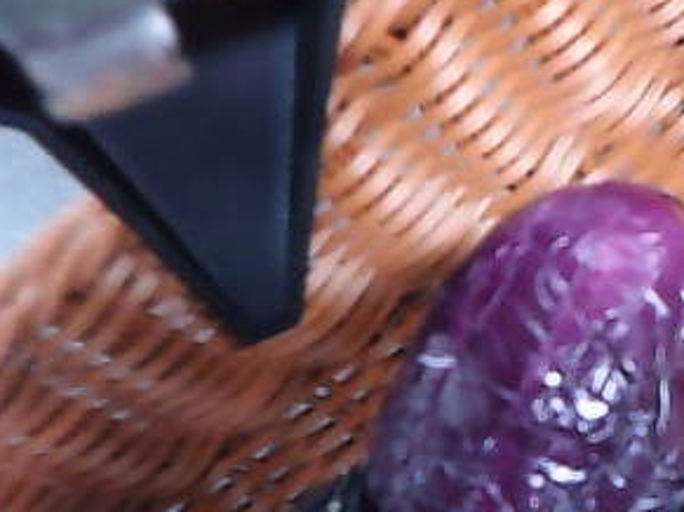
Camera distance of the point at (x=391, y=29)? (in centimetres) 18.1 centimetres
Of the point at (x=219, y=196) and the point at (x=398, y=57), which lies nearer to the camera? the point at (x=219, y=196)
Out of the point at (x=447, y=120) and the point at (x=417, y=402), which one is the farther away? the point at (x=447, y=120)
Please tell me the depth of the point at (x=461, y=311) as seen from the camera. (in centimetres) 10.3 centimetres
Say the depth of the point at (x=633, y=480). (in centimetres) 9.9 centimetres
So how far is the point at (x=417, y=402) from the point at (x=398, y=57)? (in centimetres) 9.3 centimetres
